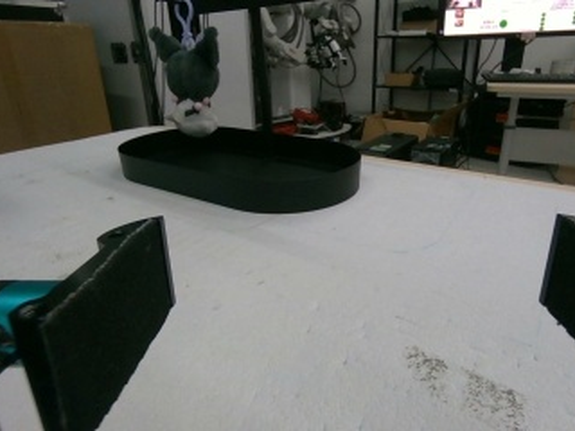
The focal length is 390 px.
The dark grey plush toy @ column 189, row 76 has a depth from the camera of 463 mm.
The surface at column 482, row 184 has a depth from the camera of 381 mm.
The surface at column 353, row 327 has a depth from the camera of 199 mm.
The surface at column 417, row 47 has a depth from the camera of 2947 mm.
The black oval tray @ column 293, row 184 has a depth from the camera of 327 mm.
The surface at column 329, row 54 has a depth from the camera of 2895 mm.
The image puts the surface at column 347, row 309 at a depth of 212 mm.
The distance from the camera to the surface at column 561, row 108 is 2130 mm.
